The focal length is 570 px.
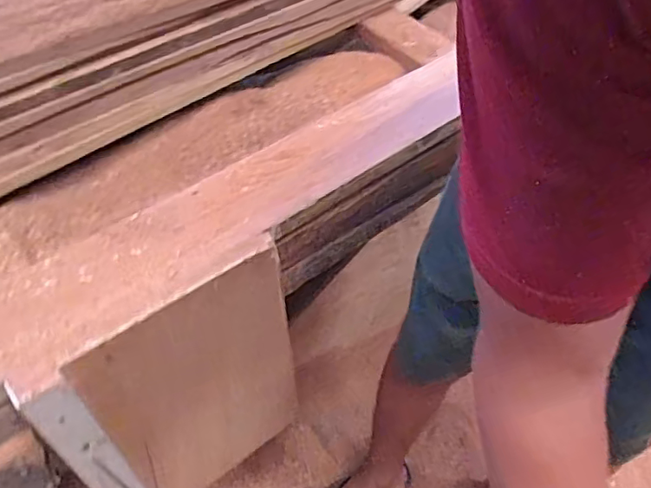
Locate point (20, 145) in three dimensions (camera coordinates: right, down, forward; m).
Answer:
(-0.393, -0.127, 0.726)

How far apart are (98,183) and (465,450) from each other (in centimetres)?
88.3

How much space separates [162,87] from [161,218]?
25.8 centimetres

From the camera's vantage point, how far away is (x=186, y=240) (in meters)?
0.622

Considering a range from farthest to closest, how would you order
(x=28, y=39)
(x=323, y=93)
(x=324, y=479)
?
1. (x=324, y=479)
2. (x=323, y=93)
3. (x=28, y=39)

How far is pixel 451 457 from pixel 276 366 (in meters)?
0.530

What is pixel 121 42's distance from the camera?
2.390 ft

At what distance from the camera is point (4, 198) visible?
75.2 centimetres

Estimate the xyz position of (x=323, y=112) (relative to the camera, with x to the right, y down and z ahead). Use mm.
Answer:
(-3, -212, 918)

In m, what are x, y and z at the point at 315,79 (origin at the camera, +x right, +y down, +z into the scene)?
(-0.017, -0.274, 0.953)

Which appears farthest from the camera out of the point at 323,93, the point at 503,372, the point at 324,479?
the point at 324,479

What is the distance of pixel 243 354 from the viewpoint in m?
0.769

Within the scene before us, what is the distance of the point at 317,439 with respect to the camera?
3.816 feet

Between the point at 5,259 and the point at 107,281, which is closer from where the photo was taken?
the point at 107,281

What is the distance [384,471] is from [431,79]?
2.399 feet

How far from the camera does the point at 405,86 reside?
823 millimetres

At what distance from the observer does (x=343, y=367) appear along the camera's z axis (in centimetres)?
124.2

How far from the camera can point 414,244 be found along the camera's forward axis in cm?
118.0

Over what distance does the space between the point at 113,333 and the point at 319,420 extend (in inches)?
28.40

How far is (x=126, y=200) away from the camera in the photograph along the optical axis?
31.57 inches

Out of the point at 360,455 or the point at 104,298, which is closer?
the point at 104,298

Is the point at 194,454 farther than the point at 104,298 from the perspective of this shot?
Yes

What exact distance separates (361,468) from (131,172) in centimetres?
72.3
